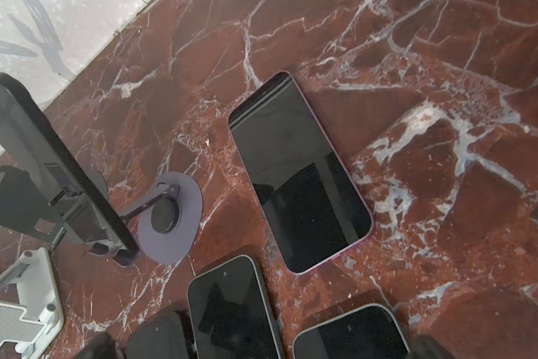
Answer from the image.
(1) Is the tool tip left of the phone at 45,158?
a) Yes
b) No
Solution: b
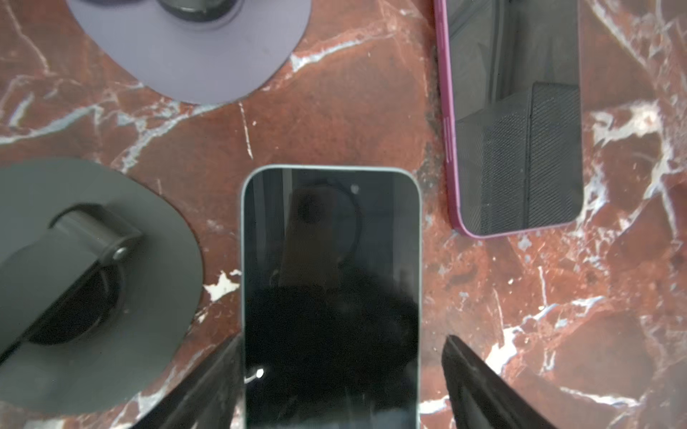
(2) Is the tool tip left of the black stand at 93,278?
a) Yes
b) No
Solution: b
